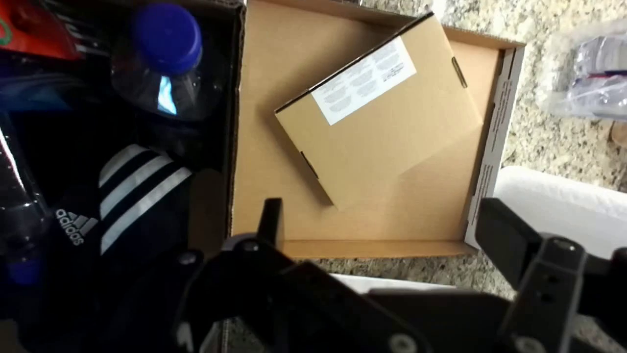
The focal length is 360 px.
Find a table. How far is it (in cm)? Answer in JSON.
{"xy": [534, 141], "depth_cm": 61.0}
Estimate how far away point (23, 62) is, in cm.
19.9
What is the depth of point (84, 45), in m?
0.224
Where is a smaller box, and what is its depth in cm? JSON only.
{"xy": [392, 123], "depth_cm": 46.8}
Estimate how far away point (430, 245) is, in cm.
57.5
